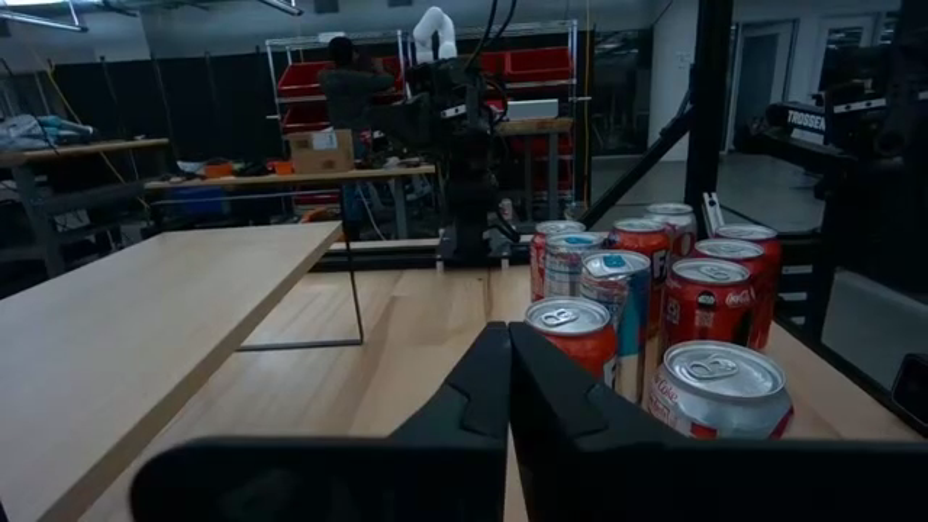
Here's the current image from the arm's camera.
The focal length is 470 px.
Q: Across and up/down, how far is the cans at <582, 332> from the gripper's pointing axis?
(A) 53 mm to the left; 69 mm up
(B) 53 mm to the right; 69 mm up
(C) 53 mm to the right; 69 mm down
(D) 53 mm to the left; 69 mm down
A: C
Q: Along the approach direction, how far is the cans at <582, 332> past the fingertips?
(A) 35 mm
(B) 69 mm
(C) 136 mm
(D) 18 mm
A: C
